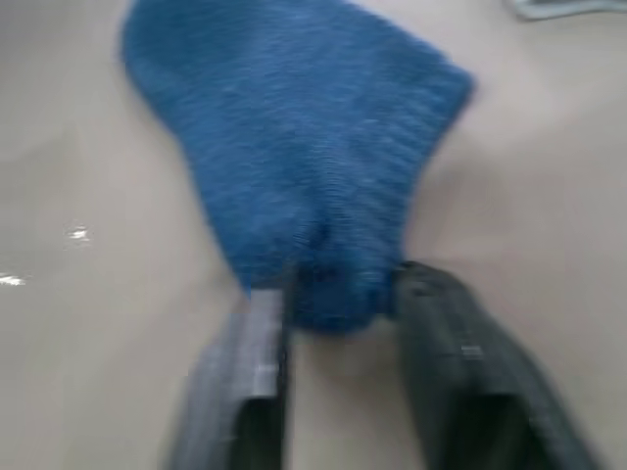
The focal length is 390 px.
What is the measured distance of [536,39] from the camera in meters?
0.131

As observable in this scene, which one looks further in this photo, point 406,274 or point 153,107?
point 153,107

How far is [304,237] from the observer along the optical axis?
0.331 feet

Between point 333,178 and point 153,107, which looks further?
point 153,107

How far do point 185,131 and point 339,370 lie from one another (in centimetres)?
9.1

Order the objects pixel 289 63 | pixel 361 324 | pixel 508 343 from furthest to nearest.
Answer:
pixel 289 63 > pixel 361 324 > pixel 508 343

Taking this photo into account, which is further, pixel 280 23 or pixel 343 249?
pixel 280 23

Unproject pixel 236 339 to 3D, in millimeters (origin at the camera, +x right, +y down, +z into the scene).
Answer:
(-12, 18, 66)

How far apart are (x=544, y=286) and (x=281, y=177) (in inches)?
2.98

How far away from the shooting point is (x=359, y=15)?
0.131m

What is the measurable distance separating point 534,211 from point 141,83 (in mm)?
140

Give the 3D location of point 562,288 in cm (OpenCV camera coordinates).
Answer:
(6.5, 1.4, 9.8)

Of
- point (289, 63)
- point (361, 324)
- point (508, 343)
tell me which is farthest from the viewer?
point (289, 63)

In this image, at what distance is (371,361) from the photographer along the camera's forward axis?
3.66 inches

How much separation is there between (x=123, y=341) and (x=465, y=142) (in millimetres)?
121

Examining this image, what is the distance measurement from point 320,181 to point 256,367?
0.191 ft

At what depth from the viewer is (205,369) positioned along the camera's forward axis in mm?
63

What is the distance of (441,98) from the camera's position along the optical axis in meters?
0.116

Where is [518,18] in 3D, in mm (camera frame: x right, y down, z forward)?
(75, -77, 136)

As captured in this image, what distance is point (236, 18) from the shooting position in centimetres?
14.1

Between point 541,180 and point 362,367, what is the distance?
0.075 m

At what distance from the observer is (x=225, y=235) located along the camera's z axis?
0.358 feet

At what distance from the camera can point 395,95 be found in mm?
117
